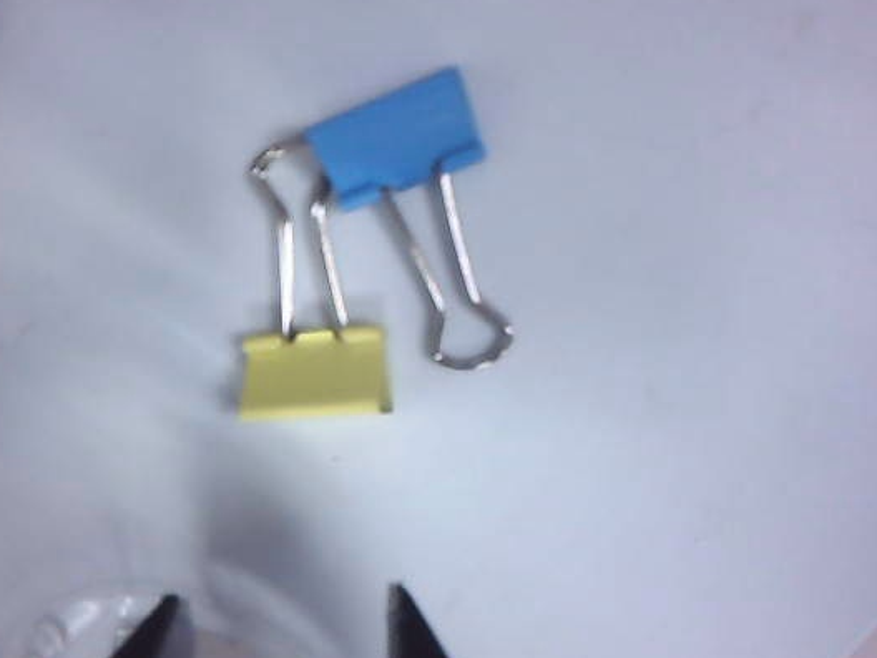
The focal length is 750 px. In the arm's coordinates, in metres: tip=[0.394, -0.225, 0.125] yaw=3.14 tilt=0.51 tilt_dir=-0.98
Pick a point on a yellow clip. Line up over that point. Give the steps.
Yellow clip: at (318, 374)
Where the gripper would land: (384, 501)
Error right in the image ~ -0.010 m
Error up in the image ~ 0.024 m
Image right, in the arm's axes = (cos(yaw), sin(yaw)) = (cos(3.14), sin(3.14)) = (-1.000, 0.002)
Image up, in the arm's axes = (-sin(yaw), cos(yaw)) = (-0.002, -1.000)
Move = error right * image right + error up * image up = -0.010 * (-1.000, 0.002) + 0.024 * (-0.002, -1.000) = (0.010, -0.024) m
Goal = tip + move = (0.394, -0.225) + (0.010, -0.024) = (0.404, -0.249) m
Length of the move = sqrt(0.010**2 + (-0.024)**2) = 0.026 m
Lined up before the move (within 0.02 m)? 0.026 >= 0.02, so no
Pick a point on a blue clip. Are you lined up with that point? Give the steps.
Blue clip: at (409, 135)
Where the gripper would land: (384, 501)
Error right in the image ~ 0.006 m
Error up in the image ~ 0.064 m
Image right, in the arm's axes = (cos(yaw), sin(yaw)) = (cos(3.14), sin(3.14)) = (-1.000, 0.002)
Image up, in the arm's axes = (-sin(yaw), cos(yaw)) = (-0.002, -1.000)
Move = error right * image right + error up * image up = 0.006 * (-1.000, 0.002) + 0.064 * (-0.002, -1.000) = (-0.006, -0.064) m
Goal = tip + move = (0.394, -0.225) + (-0.006, -0.064) = (0.388, -0.289) m
Length of the move = sqrt((-0.006)**2 + (-0.064)**2) = 0.064 m
Lined up (within 0.02 m)? 0.064 >= 0.02, so no
